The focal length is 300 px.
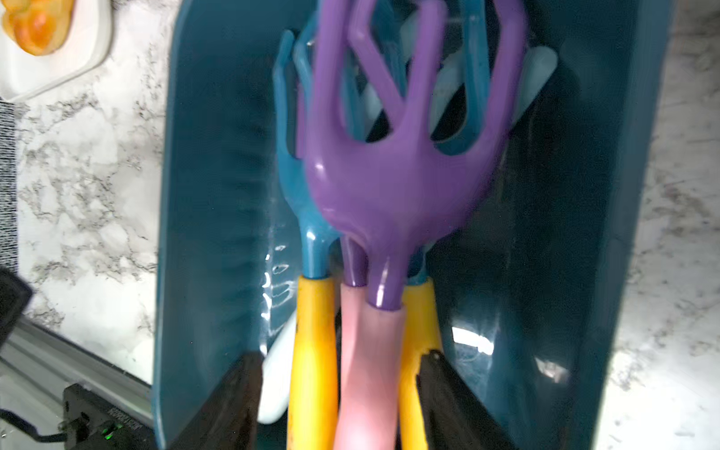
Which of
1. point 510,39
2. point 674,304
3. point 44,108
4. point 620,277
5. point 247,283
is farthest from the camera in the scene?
point 44,108

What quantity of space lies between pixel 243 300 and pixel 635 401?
7.25 inches

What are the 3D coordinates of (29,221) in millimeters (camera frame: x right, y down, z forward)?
(-399, -4, 336)

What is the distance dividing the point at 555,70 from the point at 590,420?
4.24 inches

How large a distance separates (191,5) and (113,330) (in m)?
0.29

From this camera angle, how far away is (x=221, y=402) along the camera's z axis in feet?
0.24

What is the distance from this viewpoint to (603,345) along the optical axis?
81mm

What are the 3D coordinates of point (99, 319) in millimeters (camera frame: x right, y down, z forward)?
(-258, 87, 287)

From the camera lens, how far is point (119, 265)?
26.8 cm

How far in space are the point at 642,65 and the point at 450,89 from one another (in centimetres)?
6.1

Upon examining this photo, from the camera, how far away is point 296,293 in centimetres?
18.2

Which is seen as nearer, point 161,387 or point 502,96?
point 502,96

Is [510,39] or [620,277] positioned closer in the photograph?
[620,277]

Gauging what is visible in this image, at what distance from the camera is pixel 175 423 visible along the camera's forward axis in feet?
0.50

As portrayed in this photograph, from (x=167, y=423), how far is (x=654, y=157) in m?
0.24

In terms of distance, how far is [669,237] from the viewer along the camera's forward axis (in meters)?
0.13

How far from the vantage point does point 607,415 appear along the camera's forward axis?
0.455ft

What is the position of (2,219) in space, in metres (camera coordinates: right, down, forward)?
(-0.501, -0.006, 0.386)

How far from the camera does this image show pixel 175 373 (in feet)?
0.49

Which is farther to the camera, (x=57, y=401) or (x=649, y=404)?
(x=57, y=401)

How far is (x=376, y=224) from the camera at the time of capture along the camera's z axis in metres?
0.10

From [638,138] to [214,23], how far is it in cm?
15.5

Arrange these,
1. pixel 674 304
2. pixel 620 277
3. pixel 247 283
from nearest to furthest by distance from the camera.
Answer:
pixel 620 277 < pixel 674 304 < pixel 247 283
